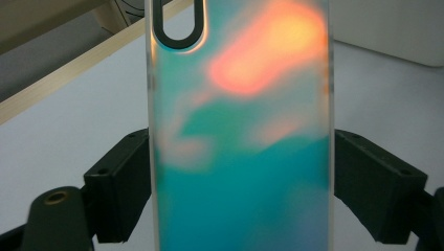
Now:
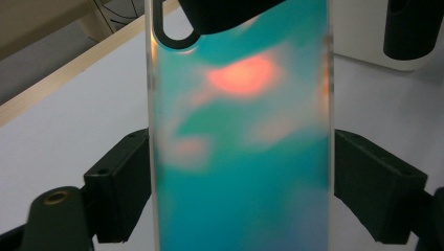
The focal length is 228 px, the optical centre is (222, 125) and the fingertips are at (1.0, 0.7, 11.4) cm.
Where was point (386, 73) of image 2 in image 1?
[415, 69]
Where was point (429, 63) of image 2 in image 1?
out of view
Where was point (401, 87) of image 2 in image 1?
[428, 84]
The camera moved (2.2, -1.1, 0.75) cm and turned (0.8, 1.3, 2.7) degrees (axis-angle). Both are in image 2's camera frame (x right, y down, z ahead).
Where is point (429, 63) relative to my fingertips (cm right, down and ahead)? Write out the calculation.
In image 1: out of view, so can't triangulate
Depth ~ 24.4 cm
Right of the camera ~ 22.5 cm
Down from the camera ~ -6.8 cm
From the fingertips = (right, down, depth) - fingertips = (22.5, -6.8, 24.4) - (1.0, 0.7, 11.4) = (21.5, -7.5, 13.0) cm
Would closing now pinch that exact spot? no
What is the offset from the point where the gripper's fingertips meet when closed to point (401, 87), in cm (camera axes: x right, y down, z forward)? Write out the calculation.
In image 1: (428, 84)
Lens distortion: small
Corrected for the turn = (428, 84) rotated by (-0.8, -1.3, -2.7) degrees = (416, 79)
Disparity in x = 416 - 401 = 15 px
Pixels from centre = 416 - 222 = 194 px
Depth = (focal length * move right - pixels from centre * move ahead) / disparity = (228 * 2.2 - 194 * 0.75) / 15 = (501.6 - 145.5) / 15 = 356.1 / 15 = 23.7 cm
Right of the camera ~ 18.9 cm
Down from the camera ~ -4.1 cm
From the fingertips = (right, down, depth) - fingertips = (18.9, -4.1, 23.7) - (1.0, 0.7, 11.4) = (17.9, -4.8, 12.3) cm
Would closing now pinch that exact spot? no
